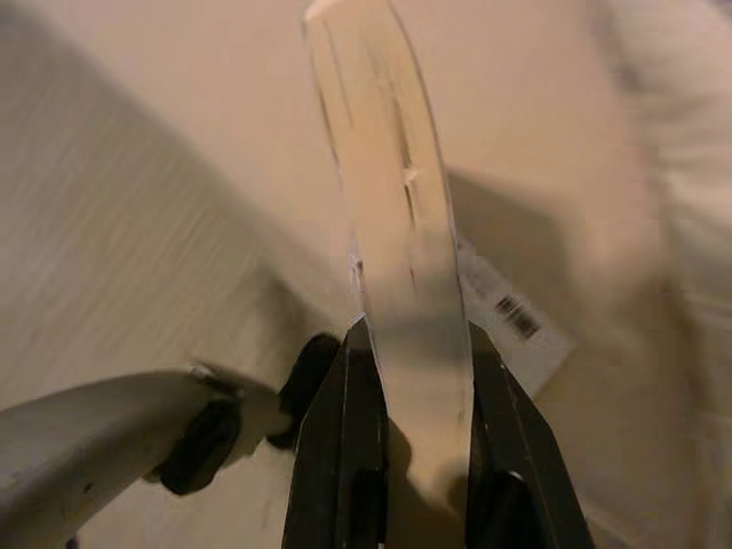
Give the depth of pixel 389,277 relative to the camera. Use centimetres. 6.7 cm
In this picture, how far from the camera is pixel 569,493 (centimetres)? 6.2 cm
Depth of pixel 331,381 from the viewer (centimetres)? 7.6 cm
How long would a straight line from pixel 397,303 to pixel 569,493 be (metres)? 0.034 m
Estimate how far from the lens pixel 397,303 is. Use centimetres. 6.7 cm
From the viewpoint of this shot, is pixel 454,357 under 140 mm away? Yep
